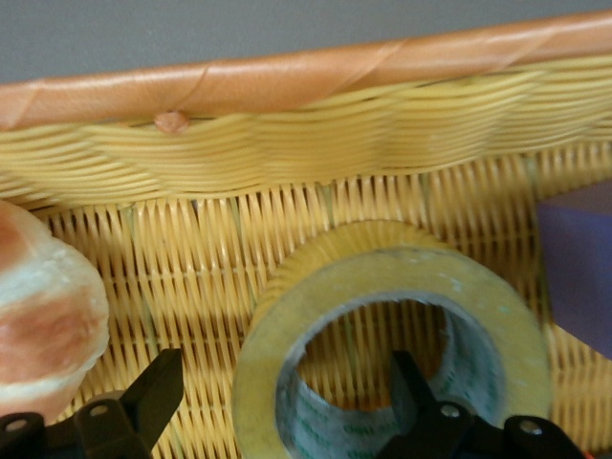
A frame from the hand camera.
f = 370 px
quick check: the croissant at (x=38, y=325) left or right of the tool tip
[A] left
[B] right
A

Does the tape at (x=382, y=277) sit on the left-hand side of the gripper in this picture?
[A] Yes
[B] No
B

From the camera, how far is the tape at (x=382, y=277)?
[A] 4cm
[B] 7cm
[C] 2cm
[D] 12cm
D

